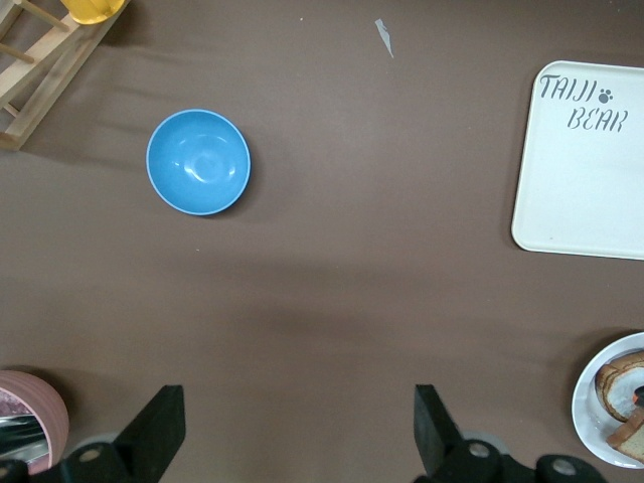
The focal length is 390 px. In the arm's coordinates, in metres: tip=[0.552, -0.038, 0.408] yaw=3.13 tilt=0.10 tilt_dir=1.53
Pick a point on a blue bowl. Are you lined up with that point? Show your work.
Blue bowl: pixel (197, 158)
Spot straight below the gripper: (319, 236)
Error right in the image: about -0.165 m
Error up in the image: about 0.115 m
Image right, in the arm's axes = (cos(yaw), sin(yaw)) = (cos(3.13), sin(3.13)) = (-1.000, 0.012)
Image up, in the arm's axes = (-sin(yaw), cos(yaw)) = (-0.012, -1.000)
Move = error right * image right + error up * image up = -0.165 * (-1.000, 0.012) + 0.115 * (-0.012, -1.000) = (0.164, -0.117) m
New position = tip + move = (0.552, -0.038) + (0.164, -0.117) = (0.716, -0.155) m
Distance to move = sqrt(0.164^2 + (-0.117)^2) = 0.201 m
Lined up (within 0.02 m)? 0.201 >= 0.02, so no
